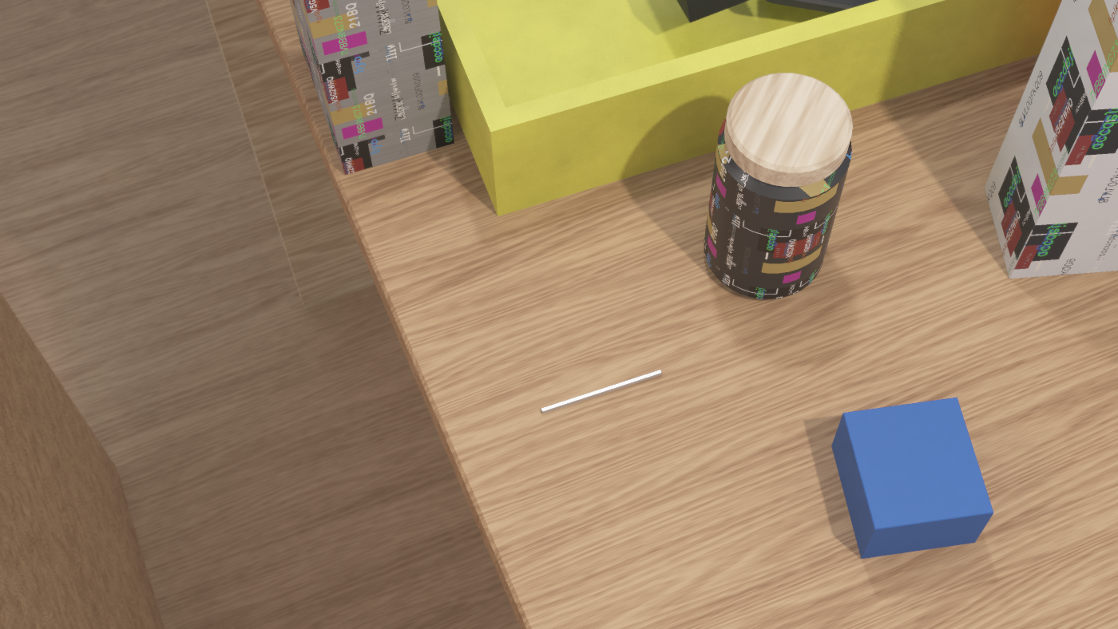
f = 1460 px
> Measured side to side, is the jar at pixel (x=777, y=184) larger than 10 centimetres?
no
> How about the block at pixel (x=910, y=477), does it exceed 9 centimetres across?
no
